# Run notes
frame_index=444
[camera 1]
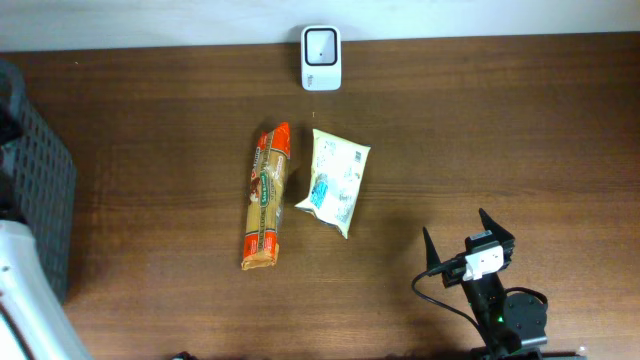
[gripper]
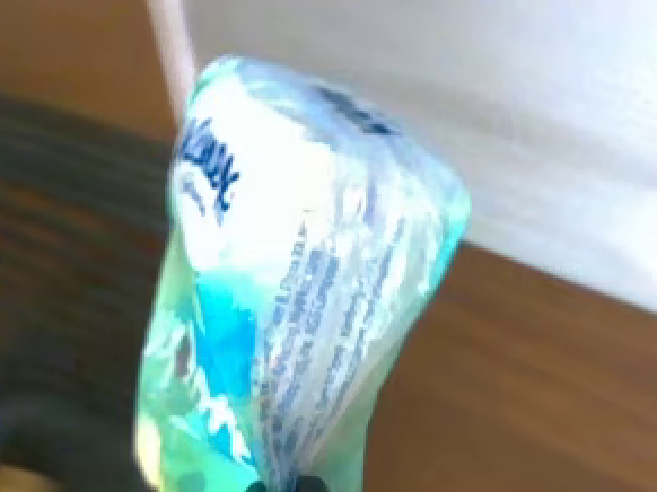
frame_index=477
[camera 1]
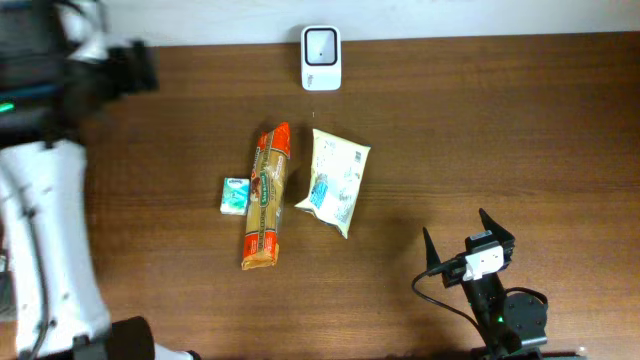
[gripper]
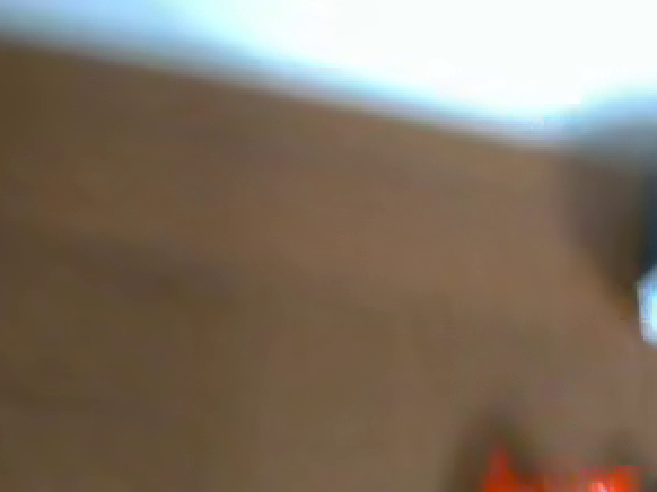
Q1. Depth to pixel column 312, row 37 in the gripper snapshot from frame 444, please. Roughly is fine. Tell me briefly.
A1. Its depth is about 57 cm.

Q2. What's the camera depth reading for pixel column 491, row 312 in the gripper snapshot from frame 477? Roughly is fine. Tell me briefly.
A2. Estimated at 51 cm.

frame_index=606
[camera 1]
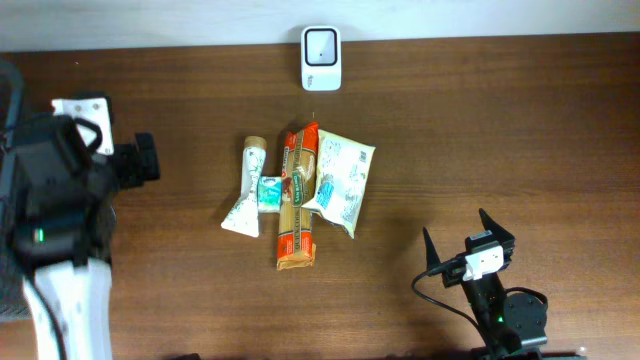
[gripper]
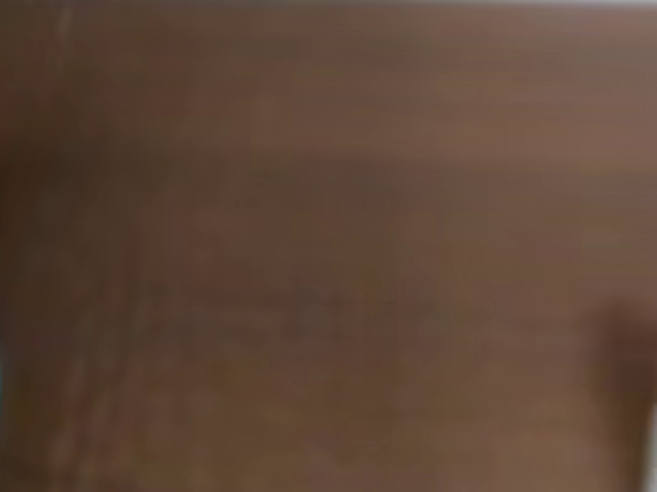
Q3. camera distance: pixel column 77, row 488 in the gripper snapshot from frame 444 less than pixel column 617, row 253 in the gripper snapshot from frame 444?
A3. Yes.

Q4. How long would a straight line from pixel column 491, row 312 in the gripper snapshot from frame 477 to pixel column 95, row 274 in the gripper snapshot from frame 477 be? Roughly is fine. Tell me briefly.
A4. roughly 27 cm

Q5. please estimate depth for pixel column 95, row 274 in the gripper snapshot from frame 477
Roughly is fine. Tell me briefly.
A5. 47 cm.

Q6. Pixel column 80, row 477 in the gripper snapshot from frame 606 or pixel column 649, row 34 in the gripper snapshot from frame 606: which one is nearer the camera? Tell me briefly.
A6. Pixel column 80, row 477 in the gripper snapshot from frame 606 is closer.

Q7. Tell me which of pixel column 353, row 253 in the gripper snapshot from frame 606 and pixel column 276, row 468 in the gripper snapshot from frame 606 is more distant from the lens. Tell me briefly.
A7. Pixel column 353, row 253 in the gripper snapshot from frame 606, I'd say.

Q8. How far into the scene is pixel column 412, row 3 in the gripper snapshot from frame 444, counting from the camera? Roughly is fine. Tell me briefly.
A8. Depth: 51 cm.

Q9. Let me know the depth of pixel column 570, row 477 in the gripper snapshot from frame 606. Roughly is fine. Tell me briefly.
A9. Approximately 38 cm.

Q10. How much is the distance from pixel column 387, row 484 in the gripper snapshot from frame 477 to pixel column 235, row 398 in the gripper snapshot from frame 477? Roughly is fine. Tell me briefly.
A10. It's about 11 cm.

